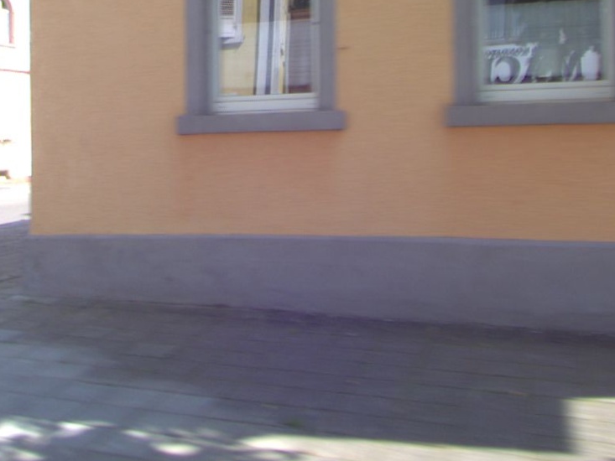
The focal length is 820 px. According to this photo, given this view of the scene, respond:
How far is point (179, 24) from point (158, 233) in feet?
5.65

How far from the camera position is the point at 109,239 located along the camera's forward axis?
6995 millimetres

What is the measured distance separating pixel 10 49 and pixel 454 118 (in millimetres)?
28505

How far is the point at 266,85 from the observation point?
6.97m

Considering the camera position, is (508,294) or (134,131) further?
(134,131)

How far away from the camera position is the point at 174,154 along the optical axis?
22.6 feet

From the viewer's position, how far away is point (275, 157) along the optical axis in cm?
672

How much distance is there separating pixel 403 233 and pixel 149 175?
2154 mm

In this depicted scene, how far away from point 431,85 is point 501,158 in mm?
722

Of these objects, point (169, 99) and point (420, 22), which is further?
point (169, 99)

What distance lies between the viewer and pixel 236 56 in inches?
275

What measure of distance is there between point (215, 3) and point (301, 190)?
5.69 ft

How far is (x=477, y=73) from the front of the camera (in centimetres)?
635

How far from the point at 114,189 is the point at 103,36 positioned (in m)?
1.30

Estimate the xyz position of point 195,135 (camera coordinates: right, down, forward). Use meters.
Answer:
(-0.94, -0.76, 6.82)

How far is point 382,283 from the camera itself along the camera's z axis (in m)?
6.56

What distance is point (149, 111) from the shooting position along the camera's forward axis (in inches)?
272

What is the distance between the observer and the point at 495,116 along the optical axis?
6.30 meters

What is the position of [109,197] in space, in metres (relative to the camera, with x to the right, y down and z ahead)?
(-1.73, -0.27, 7.05)

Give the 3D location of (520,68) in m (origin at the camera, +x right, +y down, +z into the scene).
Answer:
(1.61, -1.21, 6.60)

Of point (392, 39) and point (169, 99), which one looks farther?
point (169, 99)
